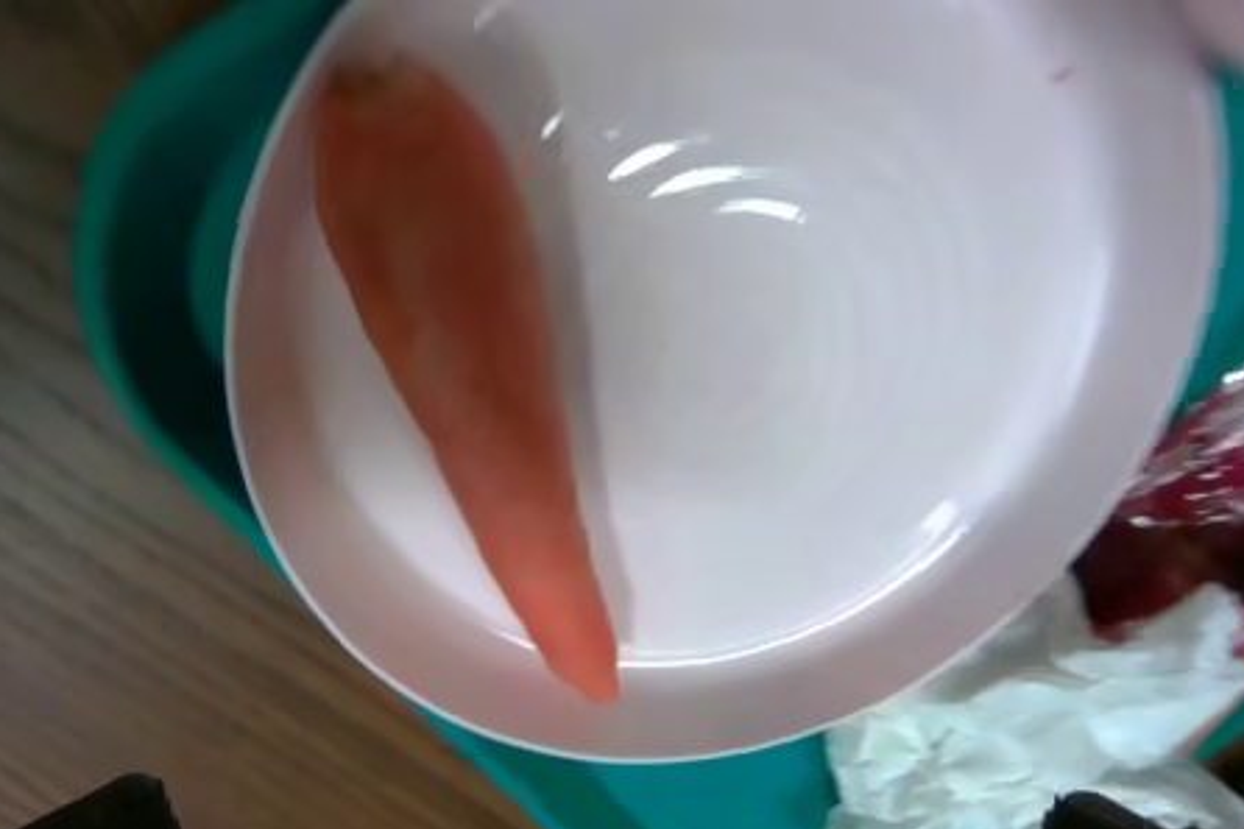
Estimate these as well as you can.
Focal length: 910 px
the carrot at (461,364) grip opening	3 centimetres.
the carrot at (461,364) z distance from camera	14 centimetres.
